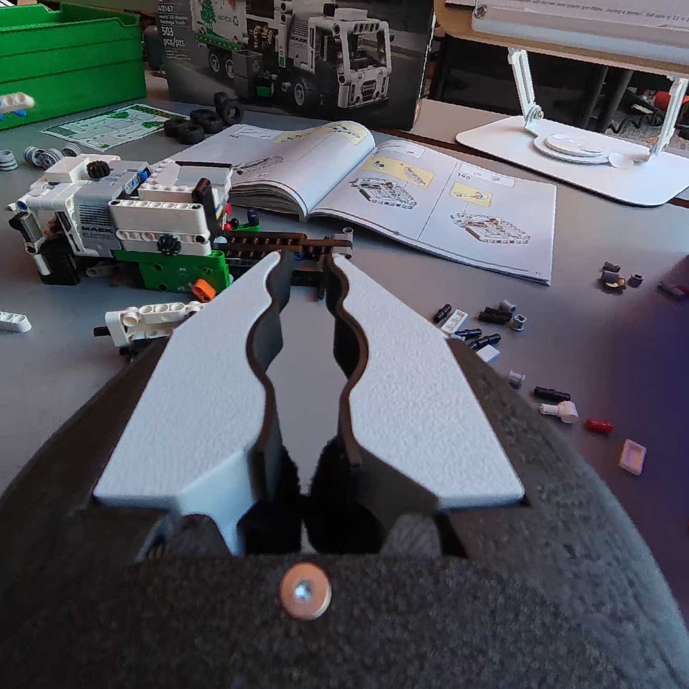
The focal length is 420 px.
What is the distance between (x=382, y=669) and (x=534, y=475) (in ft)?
0.123

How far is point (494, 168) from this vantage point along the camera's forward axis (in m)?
0.445

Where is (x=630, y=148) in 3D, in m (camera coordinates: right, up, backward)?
(0.326, 0.231, -0.490)

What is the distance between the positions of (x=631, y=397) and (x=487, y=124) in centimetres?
45.1

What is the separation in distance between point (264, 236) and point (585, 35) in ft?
1.014

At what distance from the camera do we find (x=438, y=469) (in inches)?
2.80

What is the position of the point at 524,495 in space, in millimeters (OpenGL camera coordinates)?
(27, -22, -69)

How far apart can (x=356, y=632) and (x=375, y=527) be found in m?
0.136

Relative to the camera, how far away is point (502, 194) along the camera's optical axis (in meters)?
0.396

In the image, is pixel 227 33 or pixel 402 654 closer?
pixel 402 654

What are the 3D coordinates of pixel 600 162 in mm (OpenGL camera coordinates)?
(270, 198, -453)

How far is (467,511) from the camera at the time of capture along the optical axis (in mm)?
67

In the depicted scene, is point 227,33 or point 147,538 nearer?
point 147,538

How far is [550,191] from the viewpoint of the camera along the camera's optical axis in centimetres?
40.9

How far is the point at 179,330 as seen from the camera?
95 mm

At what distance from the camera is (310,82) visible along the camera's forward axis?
0.502 m

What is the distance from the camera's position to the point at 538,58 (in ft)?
3.769

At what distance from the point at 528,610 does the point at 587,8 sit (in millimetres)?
459

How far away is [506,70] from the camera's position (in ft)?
3.888

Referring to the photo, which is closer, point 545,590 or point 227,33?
point 545,590
